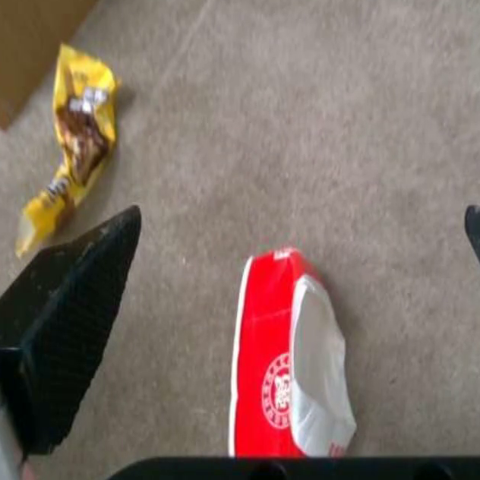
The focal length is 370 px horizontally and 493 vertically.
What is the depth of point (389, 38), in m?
0.430
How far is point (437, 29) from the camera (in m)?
0.425
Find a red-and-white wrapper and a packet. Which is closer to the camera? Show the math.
Red-and-white wrapper: at (307, 345), depth ≈ 23.7 cm
Packet: at (85, 86), depth ≈ 42.1 cm
Compare the depths: 23.7 < 42.1
Closer to the camera: red-and-white wrapper
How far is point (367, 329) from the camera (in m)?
0.299
